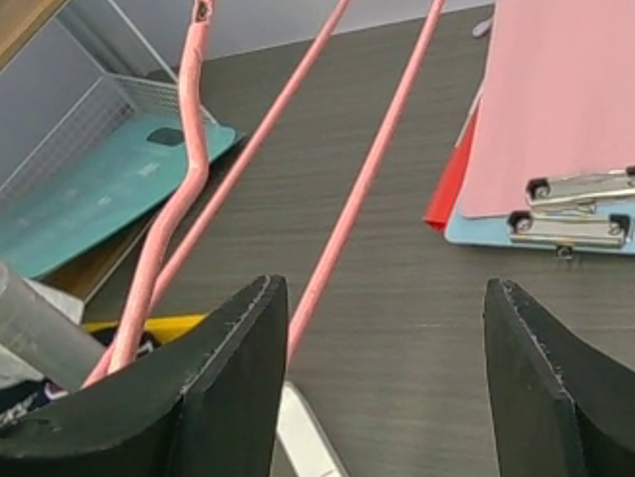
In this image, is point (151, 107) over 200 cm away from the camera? no
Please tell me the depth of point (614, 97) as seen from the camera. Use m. 0.629
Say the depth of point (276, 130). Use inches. 35.7
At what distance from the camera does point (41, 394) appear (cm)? 67.9
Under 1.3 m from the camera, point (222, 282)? yes
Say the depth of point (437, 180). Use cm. 71.7
